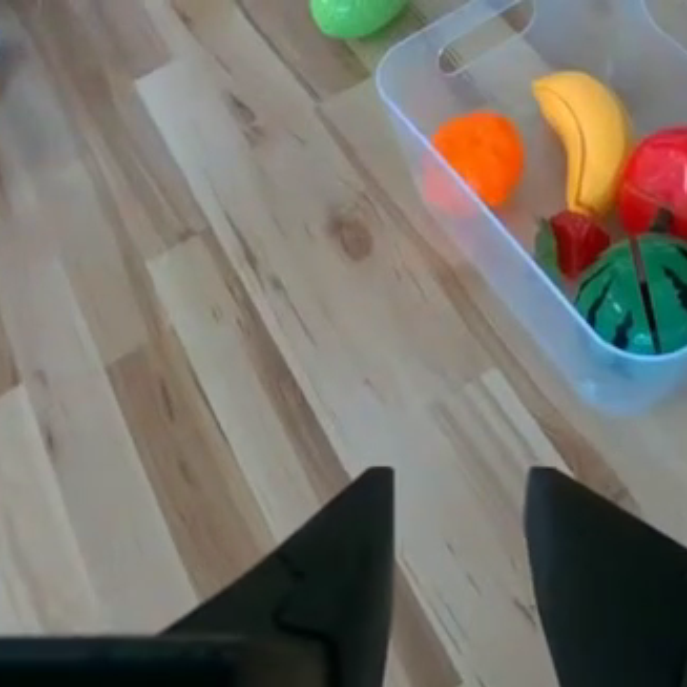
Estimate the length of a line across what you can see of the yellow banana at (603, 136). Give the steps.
True span ≈ 3.1 cm
Edges: (566, 148), (630, 128)
Span in the image = √((630 − 566)² + (148 − 128)²) = 67 px
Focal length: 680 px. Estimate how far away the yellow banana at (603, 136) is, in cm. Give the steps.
Depth = focal length × true span / span in the image = 680 × 3.1 / 67 = 31.5 cm
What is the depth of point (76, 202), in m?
0.415
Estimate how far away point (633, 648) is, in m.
0.068
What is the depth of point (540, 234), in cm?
33.4
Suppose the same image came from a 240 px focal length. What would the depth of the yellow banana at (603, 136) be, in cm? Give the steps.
Depth = focal length × true span / span in the image = 240 × 3.1 / 67 = 11.1 cm
